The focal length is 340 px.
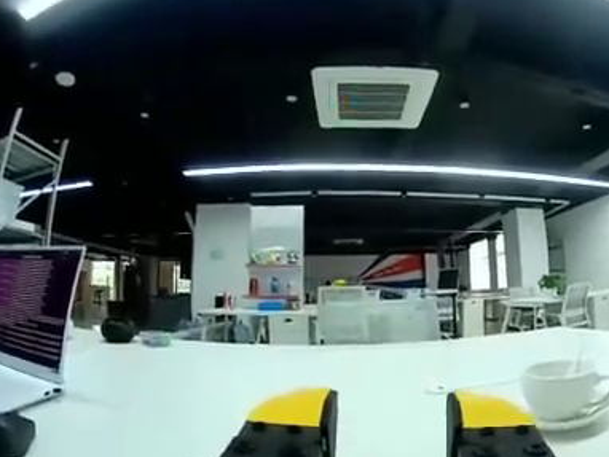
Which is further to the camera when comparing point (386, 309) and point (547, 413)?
point (386, 309)

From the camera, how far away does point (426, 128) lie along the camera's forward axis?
3.179 metres

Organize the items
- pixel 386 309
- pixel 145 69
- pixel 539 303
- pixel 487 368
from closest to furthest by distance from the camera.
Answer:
pixel 487 368 < pixel 386 309 < pixel 145 69 < pixel 539 303

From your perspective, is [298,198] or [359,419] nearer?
[359,419]

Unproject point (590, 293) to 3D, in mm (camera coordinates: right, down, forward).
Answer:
(3441, 806, 2949)

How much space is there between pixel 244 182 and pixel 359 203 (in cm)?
189.4

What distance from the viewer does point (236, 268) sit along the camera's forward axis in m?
5.339

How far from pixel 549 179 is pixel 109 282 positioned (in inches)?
279.73

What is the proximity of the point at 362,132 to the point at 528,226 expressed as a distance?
12.517 feet

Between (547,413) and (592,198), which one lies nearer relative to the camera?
(547,413)

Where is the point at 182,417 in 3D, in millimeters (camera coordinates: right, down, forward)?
(-194, 268, 414)

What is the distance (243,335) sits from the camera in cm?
449.6

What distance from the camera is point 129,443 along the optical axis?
11.91 inches

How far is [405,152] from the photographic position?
3741 millimetres

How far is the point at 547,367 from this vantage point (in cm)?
32.6

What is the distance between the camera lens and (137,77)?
96.88 inches

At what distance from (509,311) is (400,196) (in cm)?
250.8

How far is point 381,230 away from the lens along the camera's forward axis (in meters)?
5.317

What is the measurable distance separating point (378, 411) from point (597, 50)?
2.906 meters

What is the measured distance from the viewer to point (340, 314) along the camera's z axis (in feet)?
4.131

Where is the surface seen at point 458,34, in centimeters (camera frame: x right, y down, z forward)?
(99.5, -139.6, 189.4)

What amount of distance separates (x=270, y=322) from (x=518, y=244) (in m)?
4.351

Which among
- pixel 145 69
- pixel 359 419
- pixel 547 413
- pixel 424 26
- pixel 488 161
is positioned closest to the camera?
pixel 547 413
